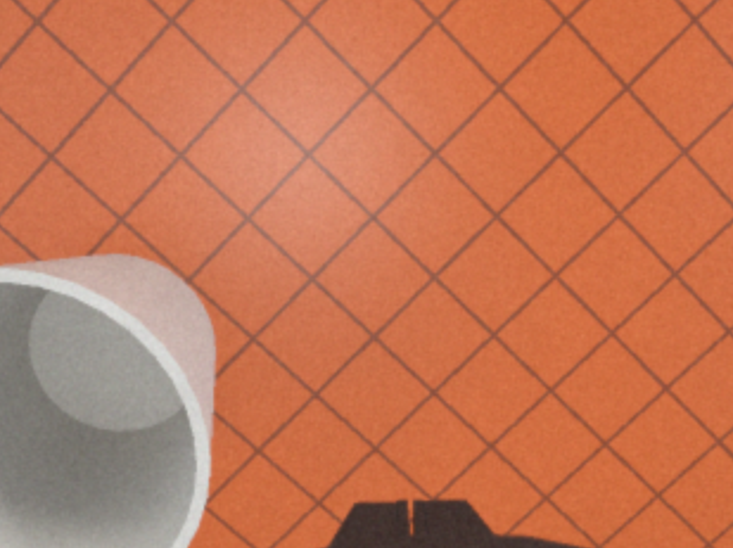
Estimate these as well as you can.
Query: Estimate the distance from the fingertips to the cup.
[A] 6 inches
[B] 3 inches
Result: A
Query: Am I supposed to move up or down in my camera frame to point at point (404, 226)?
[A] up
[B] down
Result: A
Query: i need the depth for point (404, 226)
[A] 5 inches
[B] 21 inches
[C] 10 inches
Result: C
